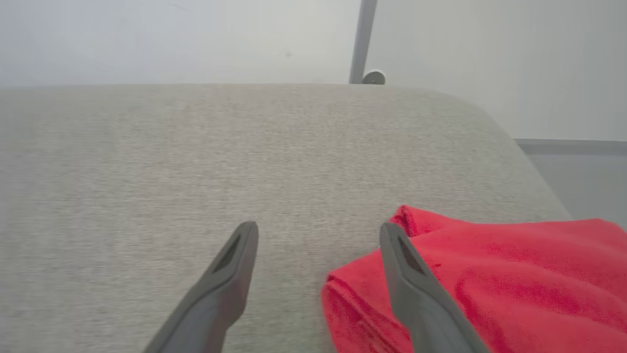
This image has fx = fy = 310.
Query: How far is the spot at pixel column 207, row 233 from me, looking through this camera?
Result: It's roughly 189 millimeters from the lens.
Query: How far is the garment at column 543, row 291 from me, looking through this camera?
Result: It's roughly 128 millimeters from the lens.
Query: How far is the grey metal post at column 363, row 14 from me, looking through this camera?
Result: It's roughly 469 millimeters from the lens.
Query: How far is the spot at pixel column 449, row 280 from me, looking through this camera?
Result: It's roughly 131 millimeters from the lens.
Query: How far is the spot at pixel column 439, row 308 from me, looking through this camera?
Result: It's roughly 70 millimeters from the lens.
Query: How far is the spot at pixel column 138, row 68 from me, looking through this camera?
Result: It's roughly 486 millimeters from the lens.
